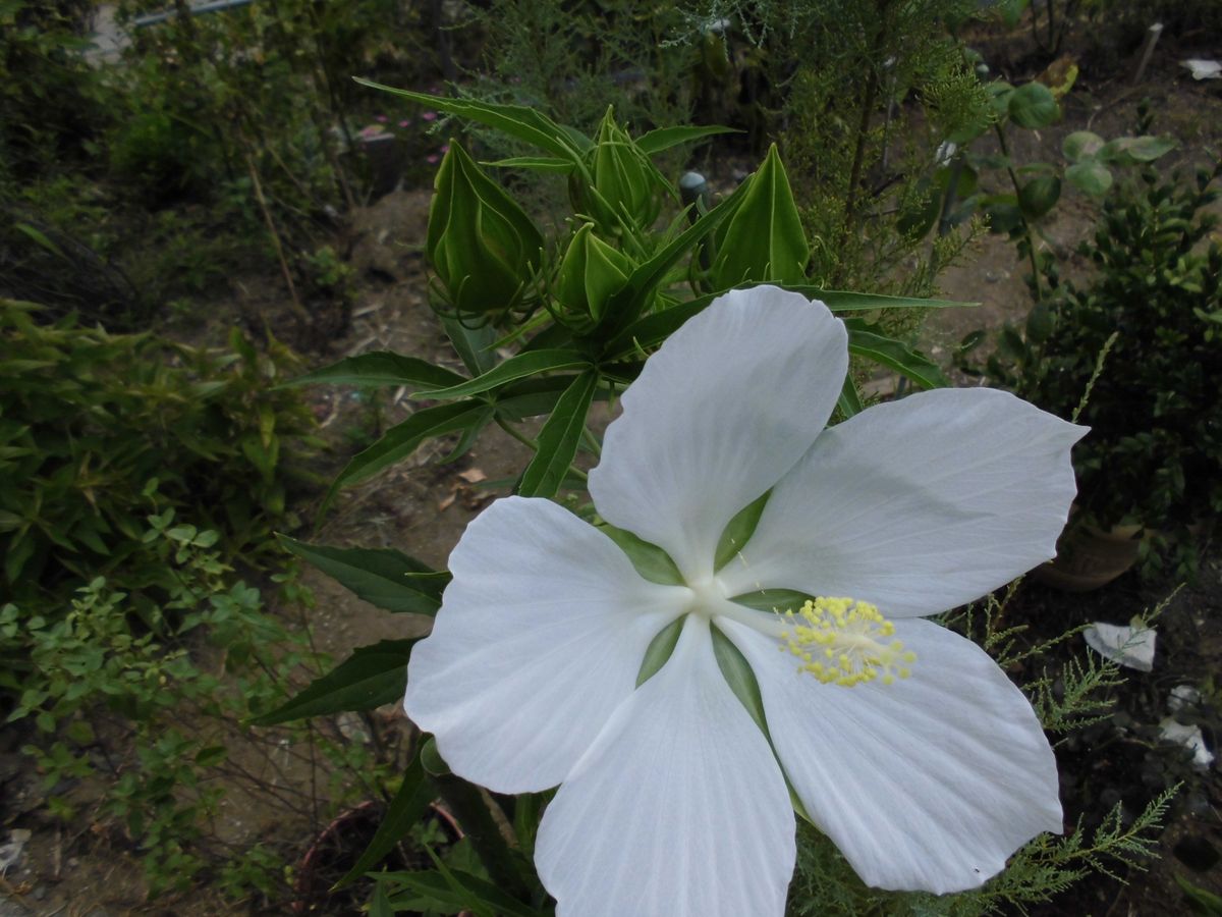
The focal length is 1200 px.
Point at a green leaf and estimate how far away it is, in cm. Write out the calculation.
Pixel: (501, 121)
Endpoints: (354, 77), (589, 146)
Span in pixels = √((589 − 354)² + (146 − 77)²) = 245 px
True span ≈ 6.5 cm
Depth = focal length × true span ÷ span in pixels = 1200 × 6.5 ÷ 245 = 31.8 cm
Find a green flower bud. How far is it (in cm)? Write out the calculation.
Pixel: (479, 239)
Endpoints: (450, 142), (501, 313)
Span in pixels = √((501 − 450)² + (313 − 142)²) = 178 px
True span ≈ 4.7 cm
Depth = focal length × true span ÷ span in pixels = 1200 × 4.7 ÷ 178 = 31.7 cm
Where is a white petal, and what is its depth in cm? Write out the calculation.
Pixel: (917, 502)
Endpoints: (722, 573), (1086, 429)
Span in pixels = √((1086 − 722)² + (573 − 429)²) = 391 px
True span ≈ 9.4 cm
Depth = focal length × true span ÷ span in pixels = 1200 × 9.4 ÷ 391 = 28.8 cm
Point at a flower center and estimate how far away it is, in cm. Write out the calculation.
Pixel: (844, 642)
Endpoints: (786, 623), (914, 660)
Span in pixels = √((914 − 786)² + (660 − 623)²) = 133 px
True span ≈ 3.2 cm
Depth = focal length × true span ÷ span in pixels = 1200 × 3.2 ÷ 133 = 28.9 cm
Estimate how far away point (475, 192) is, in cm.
30.8
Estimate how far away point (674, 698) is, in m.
0.301
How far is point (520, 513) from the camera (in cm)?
26.5
